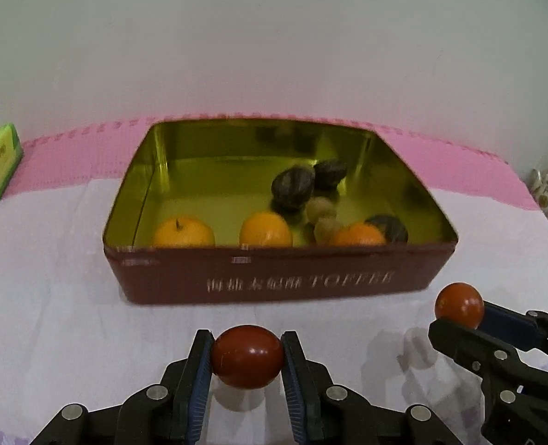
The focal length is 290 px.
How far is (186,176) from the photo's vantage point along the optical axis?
0.878 ft

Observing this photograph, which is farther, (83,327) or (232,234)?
(232,234)

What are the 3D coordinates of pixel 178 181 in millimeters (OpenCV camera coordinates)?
(-90, -41, 260)

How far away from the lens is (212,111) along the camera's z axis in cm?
38.8

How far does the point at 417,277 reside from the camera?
7.24 inches

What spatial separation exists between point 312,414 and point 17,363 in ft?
0.604

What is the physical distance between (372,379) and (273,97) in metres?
0.373

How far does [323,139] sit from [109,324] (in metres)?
0.264

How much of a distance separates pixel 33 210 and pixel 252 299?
0.245 m

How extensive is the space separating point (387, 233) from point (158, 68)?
1.152ft

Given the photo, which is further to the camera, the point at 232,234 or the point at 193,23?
the point at 193,23

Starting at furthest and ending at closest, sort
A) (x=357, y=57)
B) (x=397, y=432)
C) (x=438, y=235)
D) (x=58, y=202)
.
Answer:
(x=357, y=57)
(x=58, y=202)
(x=438, y=235)
(x=397, y=432)

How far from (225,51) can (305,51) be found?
0.360 ft

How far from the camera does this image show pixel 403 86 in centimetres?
39.2

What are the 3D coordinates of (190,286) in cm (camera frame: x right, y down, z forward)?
(-4.8, 3.6, 15.4)

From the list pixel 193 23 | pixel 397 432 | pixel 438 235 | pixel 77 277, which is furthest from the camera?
pixel 193 23

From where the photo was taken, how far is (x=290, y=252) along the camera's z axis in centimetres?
14.5

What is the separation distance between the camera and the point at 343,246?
5.93 inches

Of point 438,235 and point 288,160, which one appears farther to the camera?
point 288,160

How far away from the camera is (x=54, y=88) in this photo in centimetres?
29.8

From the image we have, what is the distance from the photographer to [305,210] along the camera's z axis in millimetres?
227

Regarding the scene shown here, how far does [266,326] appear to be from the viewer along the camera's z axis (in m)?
0.162

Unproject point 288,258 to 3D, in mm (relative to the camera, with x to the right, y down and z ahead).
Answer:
(8, 19, 148)
